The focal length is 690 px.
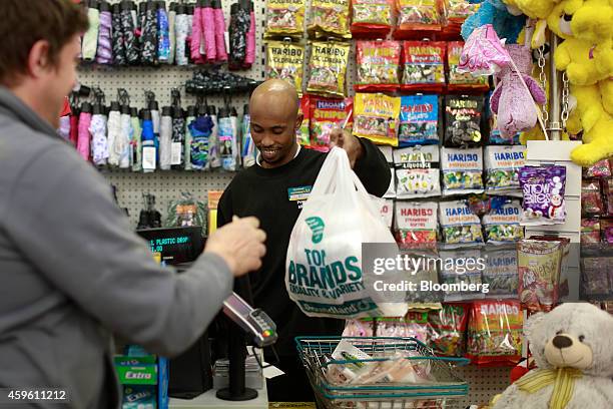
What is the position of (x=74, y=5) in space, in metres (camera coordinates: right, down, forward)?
(-0.39, -0.33, 1.17)

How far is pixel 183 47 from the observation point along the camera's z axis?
412 cm

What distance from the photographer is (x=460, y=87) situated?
4.30 meters

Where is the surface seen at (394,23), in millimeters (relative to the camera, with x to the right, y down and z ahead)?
(551, -1137, 4363)

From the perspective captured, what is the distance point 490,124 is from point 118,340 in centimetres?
331

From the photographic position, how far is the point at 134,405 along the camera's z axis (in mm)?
1495

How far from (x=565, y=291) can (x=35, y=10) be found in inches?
71.2

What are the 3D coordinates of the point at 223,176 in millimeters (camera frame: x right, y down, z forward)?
(-504, -168, 4234)

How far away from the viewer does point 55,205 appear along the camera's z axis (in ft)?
3.32

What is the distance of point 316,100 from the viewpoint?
13.9 feet

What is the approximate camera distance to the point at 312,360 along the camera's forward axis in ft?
5.93

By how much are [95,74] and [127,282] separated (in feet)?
11.4

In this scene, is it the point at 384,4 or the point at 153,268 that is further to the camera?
the point at 384,4

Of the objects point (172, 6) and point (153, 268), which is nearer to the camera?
point (153, 268)

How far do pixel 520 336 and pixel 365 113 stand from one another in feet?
5.33

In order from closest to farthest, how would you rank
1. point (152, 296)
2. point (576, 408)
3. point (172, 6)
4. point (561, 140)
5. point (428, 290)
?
point (152, 296)
point (576, 408)
point (561, 140)
point (428, 290)
point (172, 6)

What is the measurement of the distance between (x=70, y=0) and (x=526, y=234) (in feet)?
5.83

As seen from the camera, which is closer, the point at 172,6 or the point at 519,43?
the point at 519,43

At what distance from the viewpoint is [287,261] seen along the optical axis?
1.77 metres

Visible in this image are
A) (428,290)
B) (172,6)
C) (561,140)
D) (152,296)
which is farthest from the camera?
(172,6)

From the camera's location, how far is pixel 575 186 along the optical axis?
238 centimetres

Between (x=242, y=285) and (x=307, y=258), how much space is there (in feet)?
0.57

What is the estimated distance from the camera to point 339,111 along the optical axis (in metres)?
4.26
